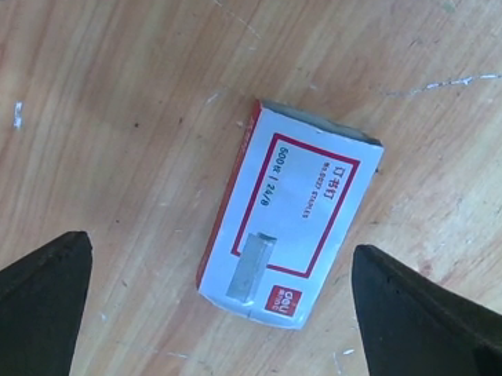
Prompt: How long is the box seen at [302, 174] in actual size in mm?
Response: 70

Prompt: Measure the straight-line distance from the box seen at [302, 174] to the red label seen at [284, 300]. I need it in mm.
Response: 45

Prompt: How about the box seen at [302, 174], does it exceed 100 millimeters across? Write 1 for yes and 0 for no.
Response: 0

